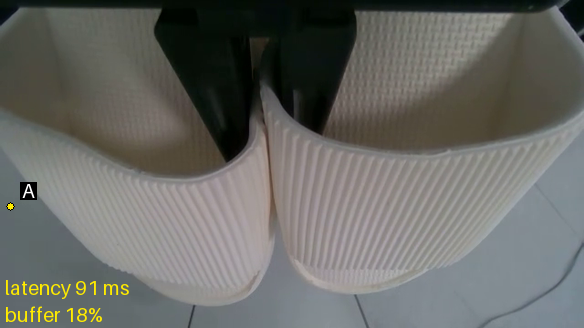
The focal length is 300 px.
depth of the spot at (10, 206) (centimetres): 30.2
